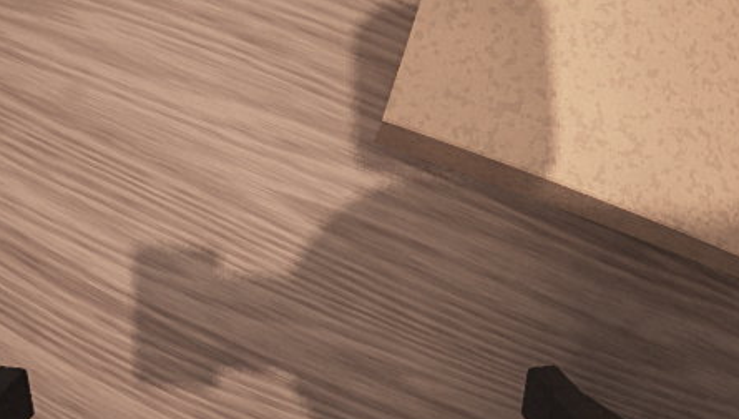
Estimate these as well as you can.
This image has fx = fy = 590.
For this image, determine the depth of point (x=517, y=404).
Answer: It's about 18.7 cm away.
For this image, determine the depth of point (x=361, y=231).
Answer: It's about 18.6 cm away.
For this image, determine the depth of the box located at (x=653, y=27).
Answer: It's about 14.2 cm away.
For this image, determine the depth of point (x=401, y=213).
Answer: It's about 18.6 cm away.
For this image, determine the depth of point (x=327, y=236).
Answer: It's about 18.5 cm away.
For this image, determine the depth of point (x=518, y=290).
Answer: It's about 18.7 cm away.
